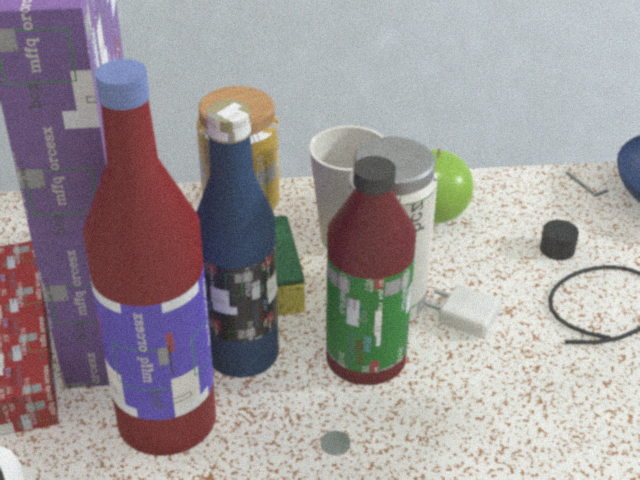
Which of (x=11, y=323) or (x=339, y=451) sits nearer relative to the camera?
(x=339, y=451)

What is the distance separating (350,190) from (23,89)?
275 millimetres

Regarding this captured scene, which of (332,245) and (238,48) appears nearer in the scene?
(332,245)

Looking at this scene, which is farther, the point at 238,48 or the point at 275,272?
the point at 238,48

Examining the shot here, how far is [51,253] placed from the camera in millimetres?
718

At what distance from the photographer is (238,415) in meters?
0.783

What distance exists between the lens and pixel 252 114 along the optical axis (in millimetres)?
914

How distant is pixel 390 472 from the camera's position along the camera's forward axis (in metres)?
0.741

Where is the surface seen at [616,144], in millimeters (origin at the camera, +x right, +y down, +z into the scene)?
(415, -134, 1418)

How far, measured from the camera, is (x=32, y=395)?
0.749 metres

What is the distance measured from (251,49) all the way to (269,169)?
37.4cm

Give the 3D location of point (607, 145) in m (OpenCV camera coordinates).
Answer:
(0.402, -0.132, 1.418)

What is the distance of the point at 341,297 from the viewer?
2.497ft

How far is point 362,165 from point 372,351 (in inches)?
6.06

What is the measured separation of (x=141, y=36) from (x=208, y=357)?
0.633m

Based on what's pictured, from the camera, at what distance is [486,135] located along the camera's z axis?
54.67 inches

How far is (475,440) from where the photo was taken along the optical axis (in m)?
0.765

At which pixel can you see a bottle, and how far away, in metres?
(369, 278), 0.738 metres
